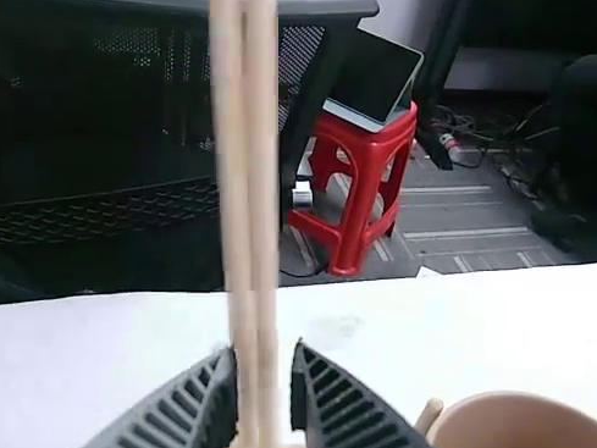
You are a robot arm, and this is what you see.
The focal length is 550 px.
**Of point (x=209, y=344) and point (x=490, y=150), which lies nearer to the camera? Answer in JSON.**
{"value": "point (x=209, y=344)"}

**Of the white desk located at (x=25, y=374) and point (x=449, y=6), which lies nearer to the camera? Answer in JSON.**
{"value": "white desk located at (x=25, y=374)"}

